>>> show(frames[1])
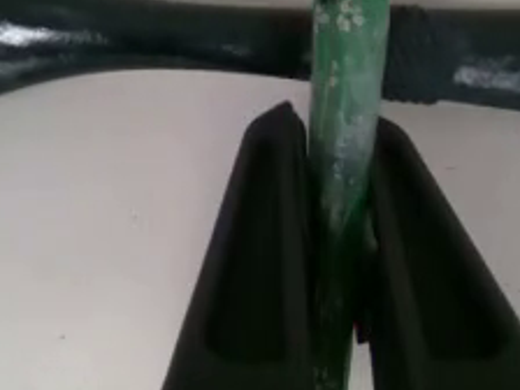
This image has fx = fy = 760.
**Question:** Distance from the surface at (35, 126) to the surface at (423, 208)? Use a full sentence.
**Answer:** Measured point to point, the surface at (423, 208) and the surface at (35, 126) are 8.9 cm apart.

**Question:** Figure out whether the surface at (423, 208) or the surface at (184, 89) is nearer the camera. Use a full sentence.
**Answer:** The surface at (184, 89) and the surface at (423, 208) differ in depth, and the closer of them is the surface at (423, 208).

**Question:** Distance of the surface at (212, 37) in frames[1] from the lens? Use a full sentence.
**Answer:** Looking through the camera, the surface at (212, 37) in frames[1] is about 12.3 cm away.

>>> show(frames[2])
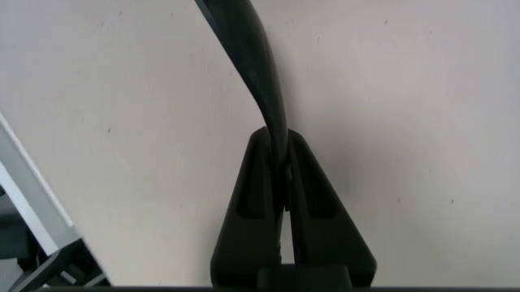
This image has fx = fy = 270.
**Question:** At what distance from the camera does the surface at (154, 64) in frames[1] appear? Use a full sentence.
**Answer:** The range from the camera to the surface at (154, 64) in frames[1] is 12.7 cm.

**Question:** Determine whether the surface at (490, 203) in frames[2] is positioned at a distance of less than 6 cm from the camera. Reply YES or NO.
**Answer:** NO

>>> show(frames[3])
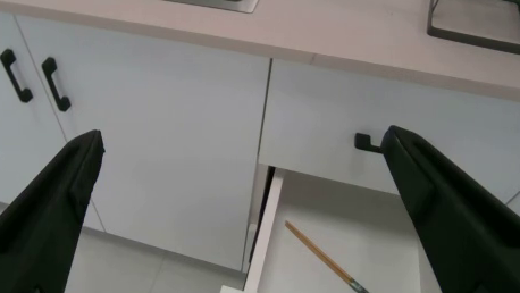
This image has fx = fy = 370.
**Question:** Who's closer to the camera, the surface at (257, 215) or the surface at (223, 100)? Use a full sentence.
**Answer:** In this photo, of the surface at (257, 215) and the surface at (223, 100), the one closer to the camera is the surface at (223, 100).

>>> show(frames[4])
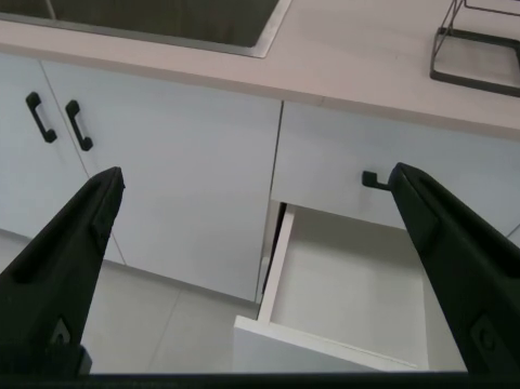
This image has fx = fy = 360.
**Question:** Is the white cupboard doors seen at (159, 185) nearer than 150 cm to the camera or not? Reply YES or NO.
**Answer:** YES

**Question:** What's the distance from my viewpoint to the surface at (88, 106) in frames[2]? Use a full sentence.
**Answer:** The surface at (88, 106) in frames[2] appears at a camera distance of 15.2 cm.

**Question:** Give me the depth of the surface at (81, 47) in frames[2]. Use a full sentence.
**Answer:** The z-distance from the camera to the surface at (81, 47) in frames[2] is 15.0 cm.

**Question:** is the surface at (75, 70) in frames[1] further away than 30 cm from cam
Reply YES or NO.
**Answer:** NO

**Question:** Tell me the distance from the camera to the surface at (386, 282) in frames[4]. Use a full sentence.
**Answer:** The camera sees the surface at (386, 282) in frames[4] at a depth of 73.8 cm.

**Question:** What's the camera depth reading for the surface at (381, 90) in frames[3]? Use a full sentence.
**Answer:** Measured from the camera, the surface at (381, 90) in frames[3] is 48.4 cm away.

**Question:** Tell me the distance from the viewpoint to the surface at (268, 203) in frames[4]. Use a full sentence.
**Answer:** From the look of it, the surface at (268, 203) in frames[4] is 63.7 cm from the camera.

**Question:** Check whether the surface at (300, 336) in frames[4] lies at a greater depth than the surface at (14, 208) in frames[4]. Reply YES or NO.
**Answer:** NO

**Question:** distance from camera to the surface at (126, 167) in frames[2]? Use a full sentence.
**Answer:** Along the camera's viewing axis, the surface at (126, 167) in frames[2] is 15.3 cm out.

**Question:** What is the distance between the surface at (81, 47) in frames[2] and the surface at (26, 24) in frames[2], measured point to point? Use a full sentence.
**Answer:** The real-world distance between the surface at (81, 47) in frames[2] and the surface at (26, 24) in frames[2] is approximately 3.7 cm.

